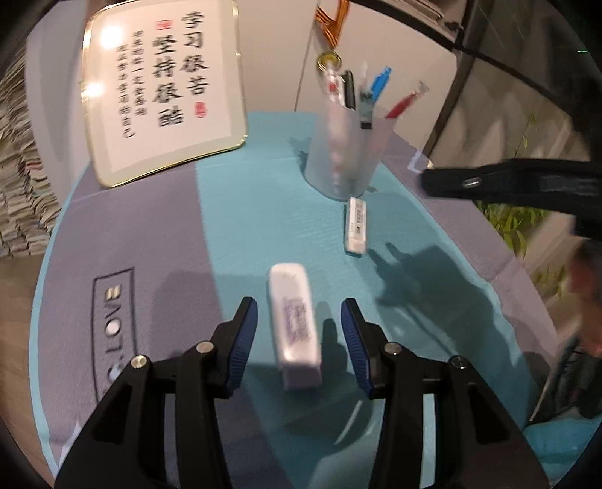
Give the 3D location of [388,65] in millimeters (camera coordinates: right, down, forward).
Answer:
(250, -519, 476)

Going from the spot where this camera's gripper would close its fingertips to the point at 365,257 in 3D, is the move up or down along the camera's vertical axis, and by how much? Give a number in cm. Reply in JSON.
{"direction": "up", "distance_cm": 2.5}

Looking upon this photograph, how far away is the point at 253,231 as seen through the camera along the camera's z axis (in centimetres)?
18.5

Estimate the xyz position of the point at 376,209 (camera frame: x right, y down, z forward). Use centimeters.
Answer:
(8.0, -3.9, 23.6)

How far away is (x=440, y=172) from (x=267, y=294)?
131 millimetres

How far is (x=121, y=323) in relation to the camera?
111 mm

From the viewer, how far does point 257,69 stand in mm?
432

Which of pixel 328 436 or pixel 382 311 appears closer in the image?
pixel 328 436

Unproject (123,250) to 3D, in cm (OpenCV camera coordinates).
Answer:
(-14.3, 0.4, 14.5)

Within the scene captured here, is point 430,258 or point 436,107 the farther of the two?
point 436,107

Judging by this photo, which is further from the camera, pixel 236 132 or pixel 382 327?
pixel 236 132

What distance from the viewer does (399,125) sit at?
0.660m

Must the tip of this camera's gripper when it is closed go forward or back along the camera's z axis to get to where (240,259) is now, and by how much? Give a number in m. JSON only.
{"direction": "forward", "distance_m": 0.034}

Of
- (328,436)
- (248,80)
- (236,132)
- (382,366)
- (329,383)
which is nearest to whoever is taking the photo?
(382,366)

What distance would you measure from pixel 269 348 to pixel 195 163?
21.4 cm

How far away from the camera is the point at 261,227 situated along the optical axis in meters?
0.189

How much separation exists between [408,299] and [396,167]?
0.227 meters

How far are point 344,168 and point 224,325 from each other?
0.172m

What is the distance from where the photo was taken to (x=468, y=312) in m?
0.167

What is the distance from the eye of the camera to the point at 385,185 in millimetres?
276

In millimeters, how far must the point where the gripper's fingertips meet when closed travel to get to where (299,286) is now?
13

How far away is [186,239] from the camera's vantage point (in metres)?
0.166

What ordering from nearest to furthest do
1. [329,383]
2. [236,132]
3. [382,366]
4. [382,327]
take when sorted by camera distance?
1. [382,366]
2. [329,383]
3. [382,327]
4. [236,132]

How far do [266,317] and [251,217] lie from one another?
0.090 metres

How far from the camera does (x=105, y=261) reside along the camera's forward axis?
13.4 centimetres

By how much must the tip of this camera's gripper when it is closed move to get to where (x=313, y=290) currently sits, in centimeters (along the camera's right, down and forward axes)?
(0.8, -0.3, 2.9)

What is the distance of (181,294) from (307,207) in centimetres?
13.6
